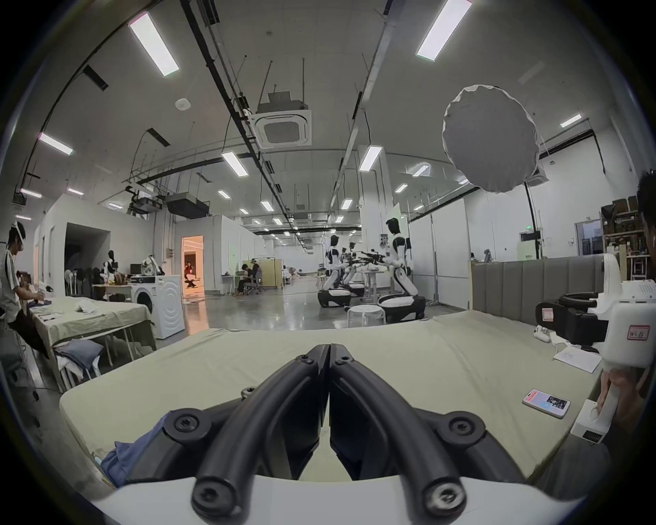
**Question:** How far off is the surface at 294,195 from whoever took this picture? A rough figure will do. Reply in plain English.
**Answer:** The camera is separated from the surface at 294,195 by 9.0 m.

**Question:** Depth of the surface at 218,246 from the viewer? A rough figure will do. Reply in plain English.
**Answer:** The surface at 218,246 is at a depth of 6.7 m.

**Question:** Report the depth value at the surface at 293,224. A rough figure will do. Reply in plain English.
**Answer:** Along the camera's viewing axis, the surface at 293,224 is 8.7 m out.

